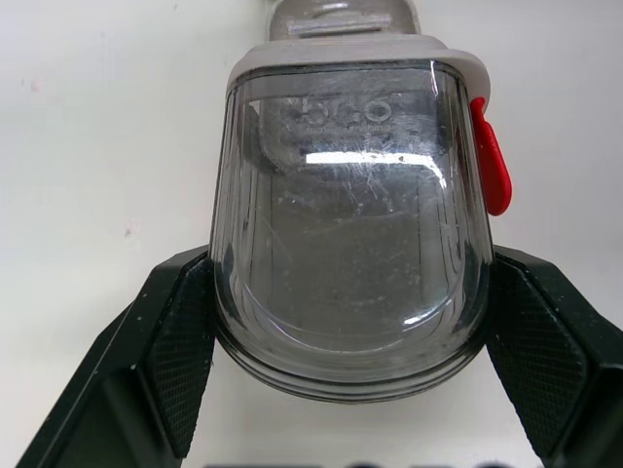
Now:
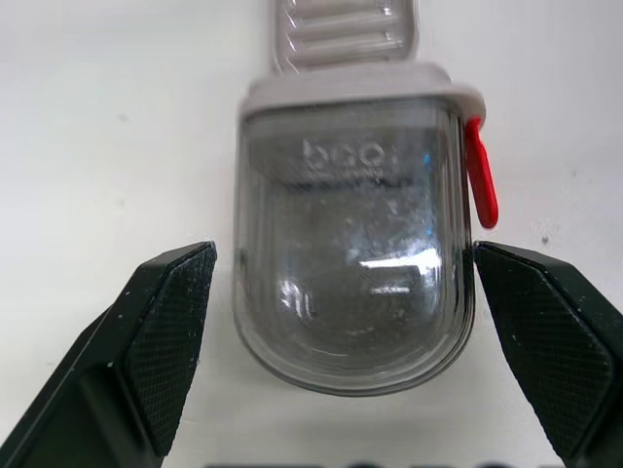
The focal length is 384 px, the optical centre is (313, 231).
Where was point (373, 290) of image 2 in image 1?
moved
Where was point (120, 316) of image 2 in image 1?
on the gripper
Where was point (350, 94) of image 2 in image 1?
moved
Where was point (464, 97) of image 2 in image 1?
moved
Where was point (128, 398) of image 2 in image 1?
on the gripper
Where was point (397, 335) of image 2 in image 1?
moved
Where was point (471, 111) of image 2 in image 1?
moved
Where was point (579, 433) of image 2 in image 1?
on the gripper
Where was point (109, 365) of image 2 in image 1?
on the gripper
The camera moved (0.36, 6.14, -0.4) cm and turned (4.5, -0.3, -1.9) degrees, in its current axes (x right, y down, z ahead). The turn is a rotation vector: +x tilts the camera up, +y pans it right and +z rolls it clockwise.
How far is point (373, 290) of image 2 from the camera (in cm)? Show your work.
In image 1: it moved, so can't triangulate
Depth by eye ≈ 9.3 cm
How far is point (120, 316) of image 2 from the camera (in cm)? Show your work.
In image 1: it moves with the camera, so can't triangulate
Depth by eye ≈ 6.3 cm
